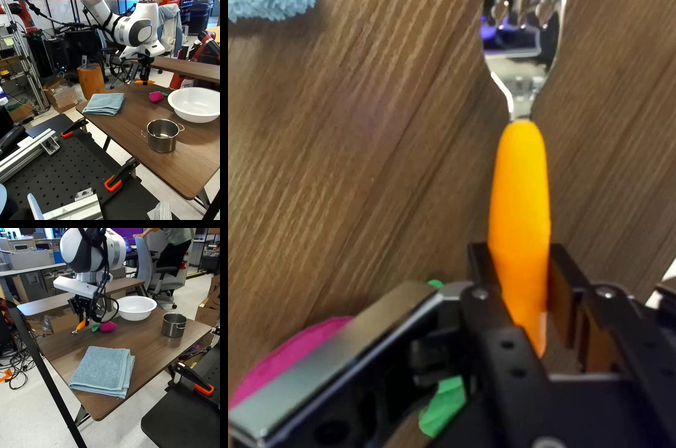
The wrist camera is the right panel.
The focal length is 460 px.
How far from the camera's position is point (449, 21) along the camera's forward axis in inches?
8.00

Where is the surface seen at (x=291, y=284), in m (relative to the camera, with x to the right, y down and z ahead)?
(-0.079, 0.030, 0.223)

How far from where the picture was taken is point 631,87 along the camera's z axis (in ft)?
0.76

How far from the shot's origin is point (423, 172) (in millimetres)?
221

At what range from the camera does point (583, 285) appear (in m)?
0.14

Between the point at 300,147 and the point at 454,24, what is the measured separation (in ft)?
0.29

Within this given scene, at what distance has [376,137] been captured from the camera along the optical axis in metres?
0.21

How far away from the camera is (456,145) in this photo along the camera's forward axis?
22.1cm

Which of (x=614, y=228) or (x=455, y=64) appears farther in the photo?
(x=614, y=228)

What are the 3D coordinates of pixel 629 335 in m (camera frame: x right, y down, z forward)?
(0.039, 0.025, 0.102)

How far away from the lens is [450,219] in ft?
0.76

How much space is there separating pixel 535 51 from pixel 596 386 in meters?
0.12

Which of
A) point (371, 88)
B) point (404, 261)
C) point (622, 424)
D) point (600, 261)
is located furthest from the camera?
point (600, 261)

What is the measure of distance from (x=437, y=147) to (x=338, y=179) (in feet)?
0.16

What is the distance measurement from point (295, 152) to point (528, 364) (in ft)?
0.51

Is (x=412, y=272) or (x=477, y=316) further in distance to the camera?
(x=412, y=272)

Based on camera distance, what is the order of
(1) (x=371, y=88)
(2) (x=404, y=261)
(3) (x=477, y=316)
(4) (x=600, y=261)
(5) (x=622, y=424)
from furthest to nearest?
(4) (x=600, y=261)
(2) (x=404, y=261)
(1) (x=371, y=88)
(3) (x=477, y=316)
(5) (x=622, y=424)

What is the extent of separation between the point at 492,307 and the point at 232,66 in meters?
0.15

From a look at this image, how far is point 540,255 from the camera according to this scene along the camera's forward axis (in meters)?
0.16

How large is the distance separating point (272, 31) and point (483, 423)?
0.18 meters

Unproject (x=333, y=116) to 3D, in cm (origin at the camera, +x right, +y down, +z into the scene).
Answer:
(-5.4, -4.8, 20.4)

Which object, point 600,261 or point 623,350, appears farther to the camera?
point 600,261

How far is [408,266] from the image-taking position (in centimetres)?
23.4
